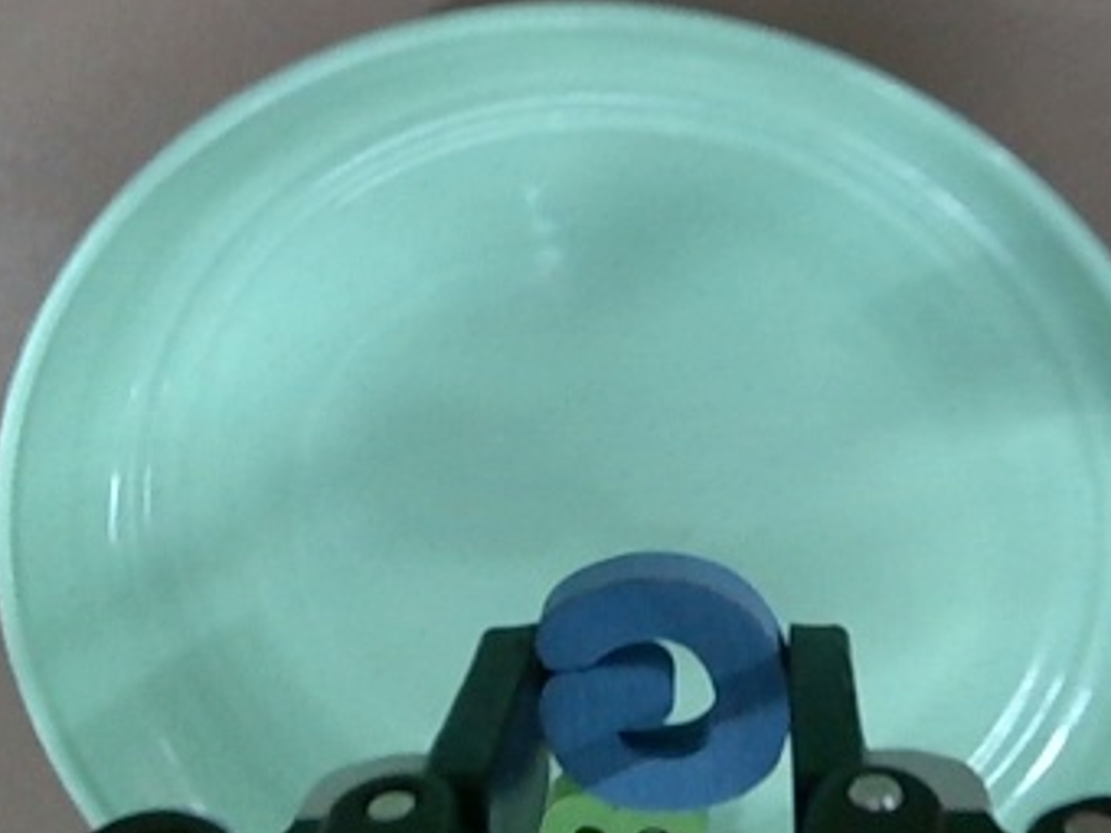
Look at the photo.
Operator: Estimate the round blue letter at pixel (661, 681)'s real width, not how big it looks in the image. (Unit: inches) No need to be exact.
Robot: about 1 in
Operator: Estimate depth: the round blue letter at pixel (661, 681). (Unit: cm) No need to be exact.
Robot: about 15 cm
